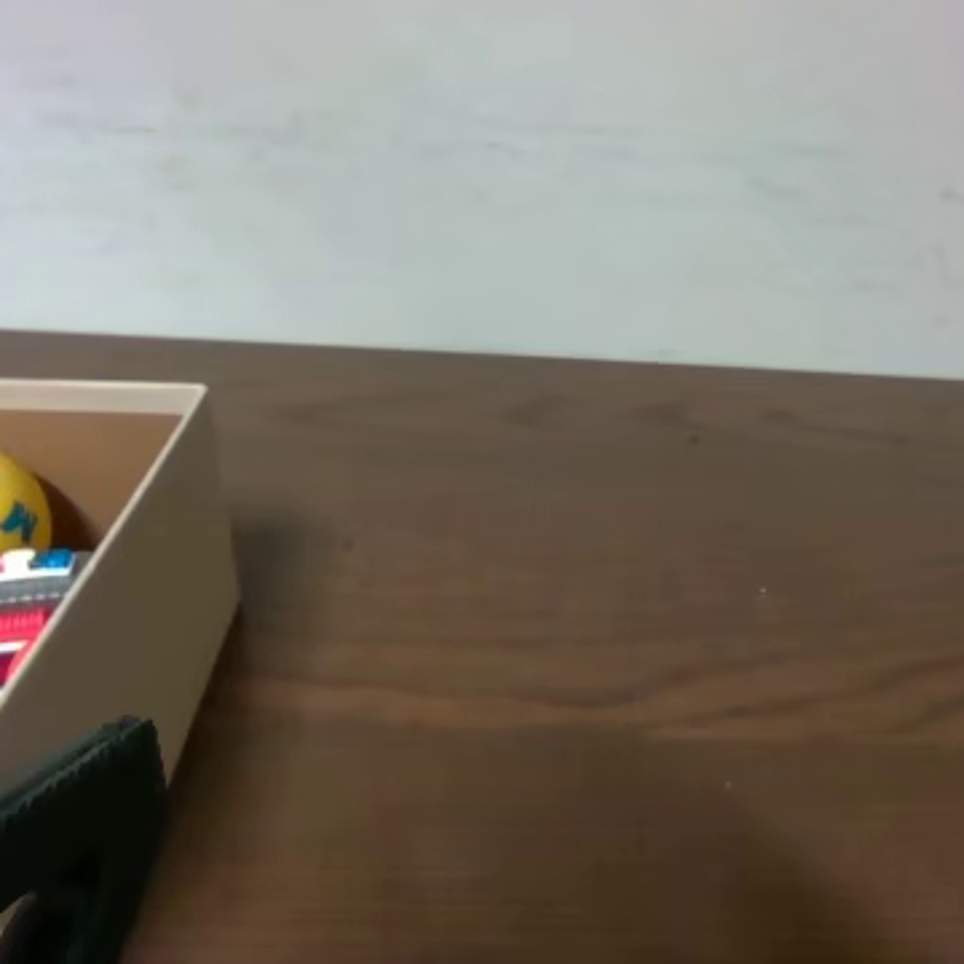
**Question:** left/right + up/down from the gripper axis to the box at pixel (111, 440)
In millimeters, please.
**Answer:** left 170 mm, down 49 mm

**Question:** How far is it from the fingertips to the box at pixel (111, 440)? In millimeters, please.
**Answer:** 286 mm

